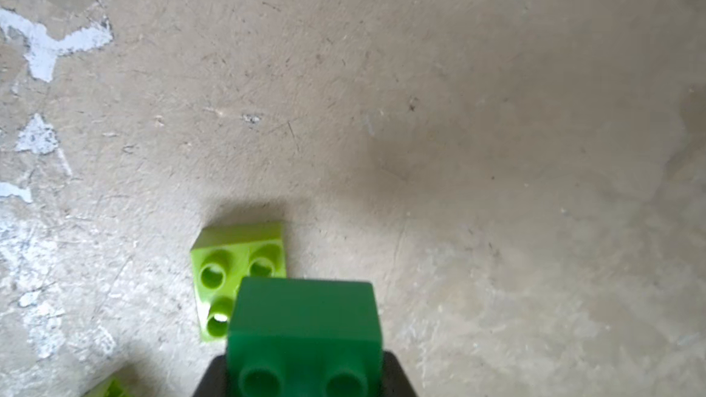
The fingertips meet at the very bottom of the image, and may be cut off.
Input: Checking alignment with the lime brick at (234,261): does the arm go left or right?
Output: left
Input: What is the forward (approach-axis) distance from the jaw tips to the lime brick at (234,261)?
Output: ~4.5 cm
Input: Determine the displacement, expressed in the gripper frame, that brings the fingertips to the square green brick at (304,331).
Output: 0.1 cm right, 1.9 cm up and 0.4 cm back
